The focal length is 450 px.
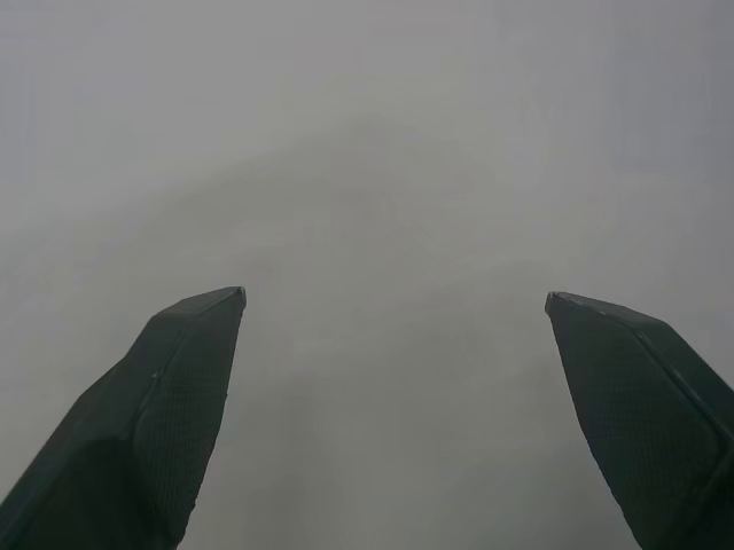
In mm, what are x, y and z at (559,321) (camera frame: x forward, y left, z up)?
(97, -41, -10)

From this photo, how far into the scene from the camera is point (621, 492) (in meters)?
0.073

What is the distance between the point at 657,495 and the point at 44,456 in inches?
3.28

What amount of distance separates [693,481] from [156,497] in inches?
2.83

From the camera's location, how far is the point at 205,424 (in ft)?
0.245

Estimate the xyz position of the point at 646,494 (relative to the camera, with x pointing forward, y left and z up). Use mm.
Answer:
(67, -42, -33)

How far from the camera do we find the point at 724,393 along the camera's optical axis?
0.060 m

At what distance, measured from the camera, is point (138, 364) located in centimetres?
6.3

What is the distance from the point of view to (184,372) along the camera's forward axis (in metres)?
0.068

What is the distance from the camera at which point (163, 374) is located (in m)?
0.063

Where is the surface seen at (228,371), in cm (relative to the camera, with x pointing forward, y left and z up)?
(8.9, 2.7, -1.9)

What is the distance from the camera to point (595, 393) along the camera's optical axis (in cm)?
8.2

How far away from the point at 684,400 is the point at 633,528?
0.95 inches

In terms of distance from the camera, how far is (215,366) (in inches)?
3.19

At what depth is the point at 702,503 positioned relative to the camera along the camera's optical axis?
5.8 centimetres
